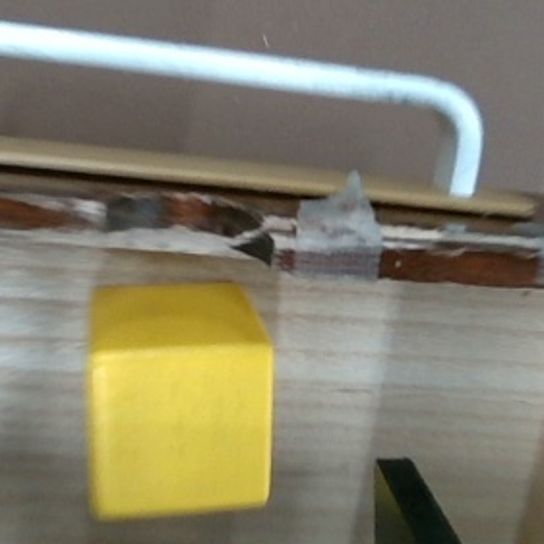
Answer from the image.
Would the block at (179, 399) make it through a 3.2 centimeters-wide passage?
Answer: No
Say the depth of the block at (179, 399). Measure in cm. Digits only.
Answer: 18.5
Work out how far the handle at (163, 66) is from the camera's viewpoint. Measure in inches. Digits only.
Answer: 7.7
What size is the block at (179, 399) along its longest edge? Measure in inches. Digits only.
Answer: 2.6
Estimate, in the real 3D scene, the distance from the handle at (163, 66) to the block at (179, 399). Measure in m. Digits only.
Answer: 0.085
